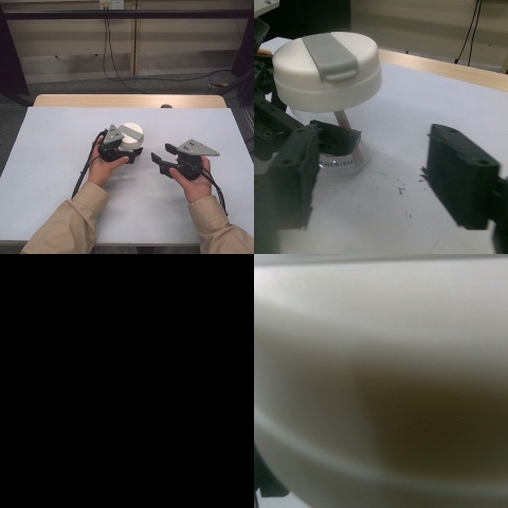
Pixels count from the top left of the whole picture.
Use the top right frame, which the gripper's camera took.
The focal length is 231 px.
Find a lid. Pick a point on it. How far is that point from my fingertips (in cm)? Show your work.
Where the fingertips would meet: at (371, 140), depth: about 11.2 cm
Lid: at (327, 68), depth: about 13.9 cm
Ahead = object depth - fingertip depth = 13.9 - 11.2 = 2.7 cm
Right of the fingertips: about -2.4 cm
Down from the fingertips: about -4.2 cm
Total distance = sqrt(ahead^2 + right^2 + down^2) = sqrt(2.7^2 + (-2.4)^2 + (-4.2)^2) = 5.5 cm
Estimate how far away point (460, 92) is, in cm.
31.9
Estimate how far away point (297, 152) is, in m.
0.07
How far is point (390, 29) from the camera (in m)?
1.53
